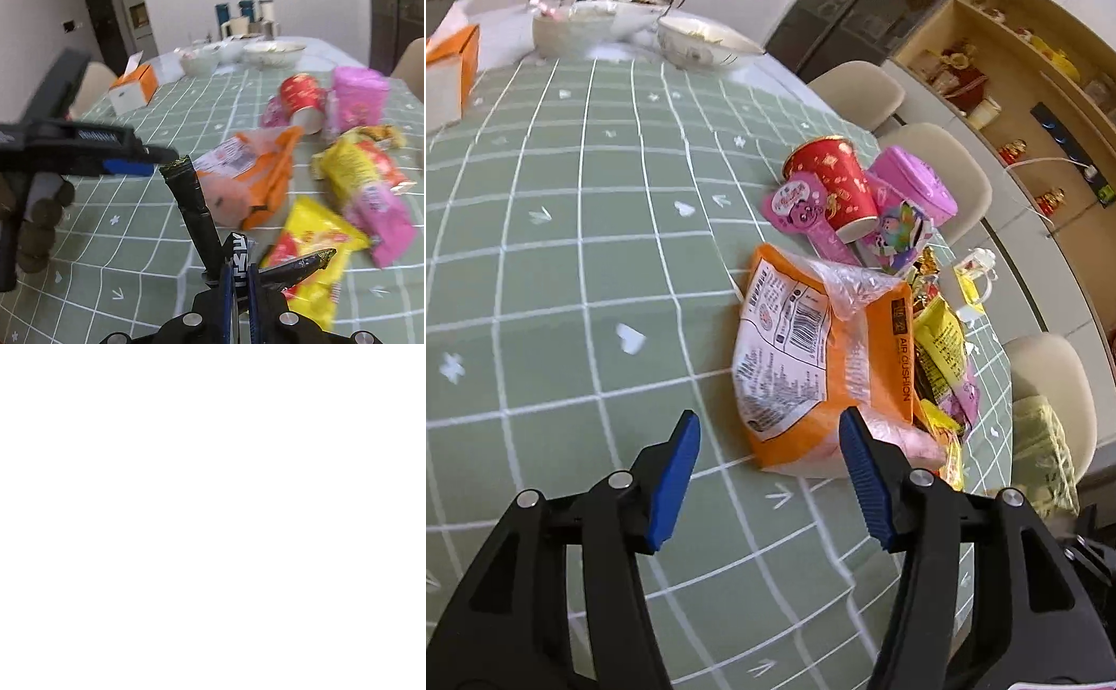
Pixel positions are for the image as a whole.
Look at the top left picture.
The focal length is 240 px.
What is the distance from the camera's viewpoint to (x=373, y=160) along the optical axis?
0.711 feet

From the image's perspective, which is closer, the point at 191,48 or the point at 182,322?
the point at 182,322

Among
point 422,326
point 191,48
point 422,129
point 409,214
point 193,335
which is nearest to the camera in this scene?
point 193,335

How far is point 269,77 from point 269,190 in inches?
16.86

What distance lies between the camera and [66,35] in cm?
227.3

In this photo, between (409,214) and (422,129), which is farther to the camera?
(422,129)

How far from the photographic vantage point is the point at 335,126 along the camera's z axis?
0.885ft

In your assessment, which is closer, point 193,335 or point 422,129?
point 193,335

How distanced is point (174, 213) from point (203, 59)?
0.502 m

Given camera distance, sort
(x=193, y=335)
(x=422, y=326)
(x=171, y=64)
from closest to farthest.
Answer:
(x=193, y=335) → (x=422, y=326) → (x=171, y=64)

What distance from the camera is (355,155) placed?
0.215 meters

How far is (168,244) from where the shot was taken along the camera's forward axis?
0.789 feet

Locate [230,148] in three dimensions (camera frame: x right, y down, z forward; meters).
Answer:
(0.024, -0.032, 0.330)

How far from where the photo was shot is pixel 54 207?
17.3 centimetres

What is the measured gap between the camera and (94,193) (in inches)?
13.45

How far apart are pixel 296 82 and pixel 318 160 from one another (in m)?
0.145

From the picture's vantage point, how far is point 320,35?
5.452 ft

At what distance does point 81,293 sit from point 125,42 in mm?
4446

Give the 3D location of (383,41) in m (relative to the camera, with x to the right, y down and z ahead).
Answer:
(1.243, -1.082, 1.332)

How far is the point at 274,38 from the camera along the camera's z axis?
955mm

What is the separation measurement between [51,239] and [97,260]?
0.083 metres

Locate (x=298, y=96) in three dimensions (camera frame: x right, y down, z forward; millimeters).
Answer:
(121, -113, 328)

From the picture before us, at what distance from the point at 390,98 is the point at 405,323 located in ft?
1.540
